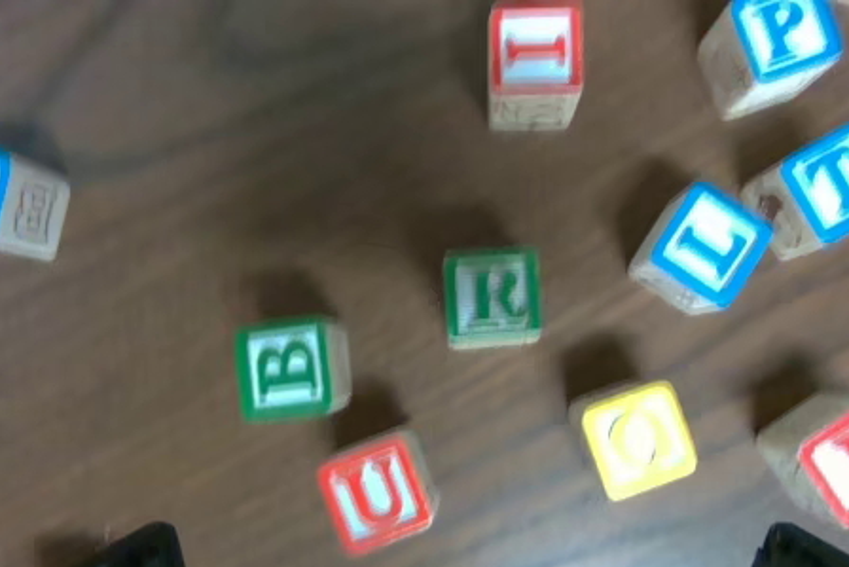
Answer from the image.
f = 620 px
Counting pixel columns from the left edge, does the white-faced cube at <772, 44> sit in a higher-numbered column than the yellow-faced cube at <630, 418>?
yes

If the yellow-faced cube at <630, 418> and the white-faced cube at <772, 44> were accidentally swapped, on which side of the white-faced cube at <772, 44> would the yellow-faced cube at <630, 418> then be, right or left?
right

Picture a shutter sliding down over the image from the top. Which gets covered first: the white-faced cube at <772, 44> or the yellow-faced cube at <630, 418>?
the white-faced cube

